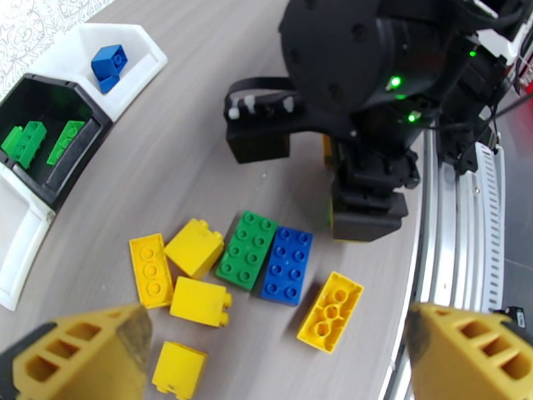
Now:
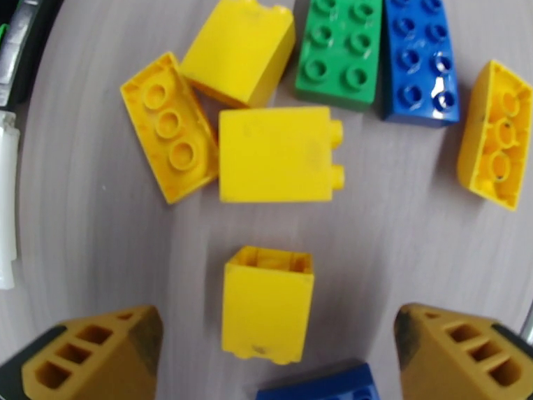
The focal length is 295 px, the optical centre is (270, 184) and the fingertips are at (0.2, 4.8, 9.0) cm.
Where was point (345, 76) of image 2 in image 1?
[239, 274]
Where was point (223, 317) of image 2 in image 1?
[157, 365]
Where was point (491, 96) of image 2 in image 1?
[324, 291]
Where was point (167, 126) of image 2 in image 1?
[150, 271]
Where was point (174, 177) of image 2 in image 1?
[148, 297]
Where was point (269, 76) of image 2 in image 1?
[205, 266]
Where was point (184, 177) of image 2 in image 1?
[153, 299]
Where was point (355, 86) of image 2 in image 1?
[243, 280]
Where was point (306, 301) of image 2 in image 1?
[199, 366]
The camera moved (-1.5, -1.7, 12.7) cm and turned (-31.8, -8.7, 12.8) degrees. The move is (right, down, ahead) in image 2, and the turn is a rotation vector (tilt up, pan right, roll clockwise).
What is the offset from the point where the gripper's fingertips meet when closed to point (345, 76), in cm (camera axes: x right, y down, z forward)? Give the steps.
In image 1: (239, 274)
Lens distortion: too large to triangulate
Estimated depth: about 10.5 cm
Right of the camera: about 2.9 cm
Down from the camera: about -4.1 cm
From the fingertips = (right, down, depth) - fingertips = (2.9, -4.1, 10.5) - (0.2, 4.8, 9.0) = (2.7, -8.9, 1.5) cm
Would the fingertips close on that exact spot? no
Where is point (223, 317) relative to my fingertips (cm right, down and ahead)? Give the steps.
In image 1: (157, 365)
Lens distortion: too large to triangulate
Estimated depth: about 10.2 cm
Right of the camera: about -1.8 cm
Down from the camera: about 5.0 cm
From the fingertips = (right, down, depth) - fingertips = (-1.8, 5.0, 10.2) - (0.2, 4.8, 9.0) = (-2.0, 0.2, 1.2) cm
Would the fingertips close on that exact spot? maybe
